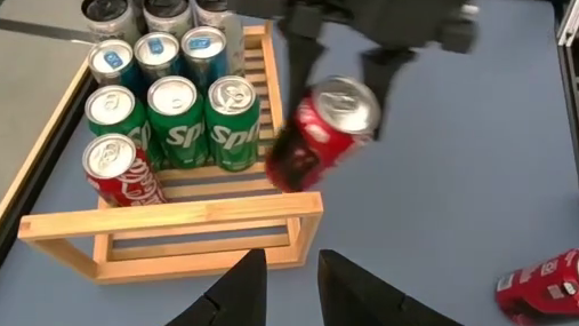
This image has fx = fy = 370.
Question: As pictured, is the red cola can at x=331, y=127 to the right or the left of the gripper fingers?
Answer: Right

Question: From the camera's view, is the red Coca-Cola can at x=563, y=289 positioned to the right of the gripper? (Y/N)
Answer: Y

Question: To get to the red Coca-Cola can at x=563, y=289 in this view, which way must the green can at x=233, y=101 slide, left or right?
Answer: Right

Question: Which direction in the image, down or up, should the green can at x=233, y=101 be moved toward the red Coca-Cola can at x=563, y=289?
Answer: Down

